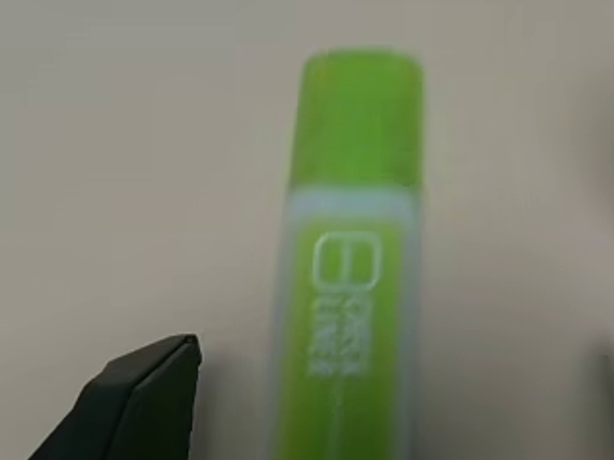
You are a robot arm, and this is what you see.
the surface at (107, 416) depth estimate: 0.093 m.
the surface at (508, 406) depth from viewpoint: 0.126 m.
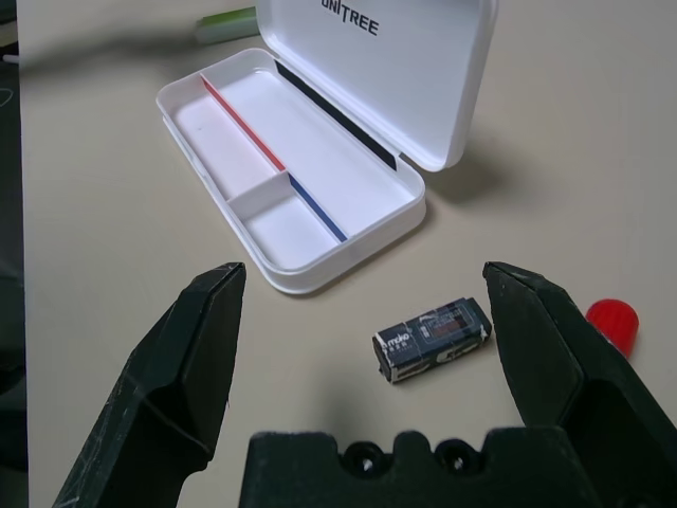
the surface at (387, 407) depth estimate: 0.152 m.
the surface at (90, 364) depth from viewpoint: 0.182 m.
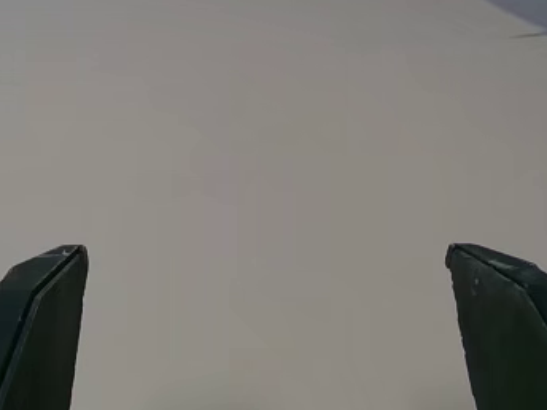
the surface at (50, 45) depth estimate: 0.448 m.
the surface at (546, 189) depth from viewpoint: 0.292 m.
